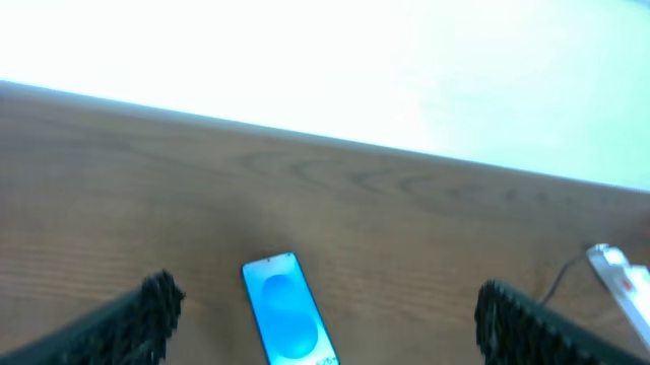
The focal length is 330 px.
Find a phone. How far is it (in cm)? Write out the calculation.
Pixel: (297, 343)
Edges: (258, 325), (315, 306)
Apparent span = √((315 - 258)² + (325 - 306)²) = 60 px
Real span ≈ 7.0 cm
Depth = focal length × real span / apparent span = 330 × 7.0 / 60 = 38.5 cm
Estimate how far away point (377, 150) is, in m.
0.658
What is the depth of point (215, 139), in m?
0.561
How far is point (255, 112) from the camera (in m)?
0.594
